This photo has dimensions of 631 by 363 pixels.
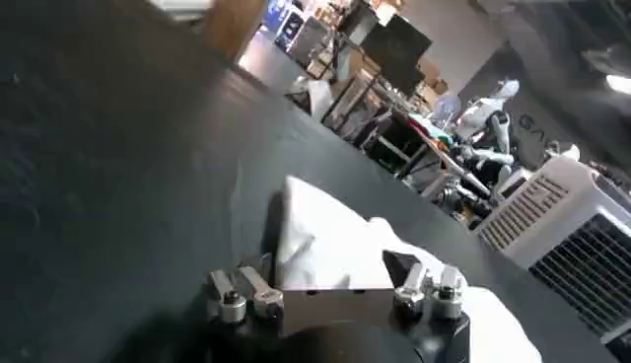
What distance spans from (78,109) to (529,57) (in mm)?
7382

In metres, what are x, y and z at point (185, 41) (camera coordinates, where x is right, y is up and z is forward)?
(-0.193, 0.211, 0.490)

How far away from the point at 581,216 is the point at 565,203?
68 millimetres

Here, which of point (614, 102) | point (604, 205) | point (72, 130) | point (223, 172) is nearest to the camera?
point (72, 130)

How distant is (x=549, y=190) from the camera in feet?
4.603

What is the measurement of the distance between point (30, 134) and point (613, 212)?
1644mm

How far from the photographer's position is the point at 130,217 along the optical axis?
7.71 inches

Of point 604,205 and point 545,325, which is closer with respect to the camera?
point 545,325

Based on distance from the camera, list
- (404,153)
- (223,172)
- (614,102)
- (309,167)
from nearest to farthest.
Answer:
(223,172) → (309,167) → (404,153) → (614,102)

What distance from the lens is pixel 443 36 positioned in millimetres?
6130

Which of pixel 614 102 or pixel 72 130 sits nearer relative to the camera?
pixel 72 130

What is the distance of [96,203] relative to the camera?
0.188 meters

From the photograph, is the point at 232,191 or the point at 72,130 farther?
the point at 232,191

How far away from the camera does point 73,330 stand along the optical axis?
5.36 inches

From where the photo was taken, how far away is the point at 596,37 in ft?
18.407

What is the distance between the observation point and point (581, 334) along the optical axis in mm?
607

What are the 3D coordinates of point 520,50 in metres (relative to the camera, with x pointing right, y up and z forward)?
(3.802, 2.400, 5.927)

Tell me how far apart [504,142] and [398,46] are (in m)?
1.288

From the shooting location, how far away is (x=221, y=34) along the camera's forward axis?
100.9 centimetres

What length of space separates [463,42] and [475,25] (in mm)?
343

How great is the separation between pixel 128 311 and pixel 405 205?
0.474 metres

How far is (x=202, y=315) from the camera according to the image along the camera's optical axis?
0.177 m

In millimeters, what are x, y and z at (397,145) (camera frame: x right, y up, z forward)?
(1109, 472, 4260)
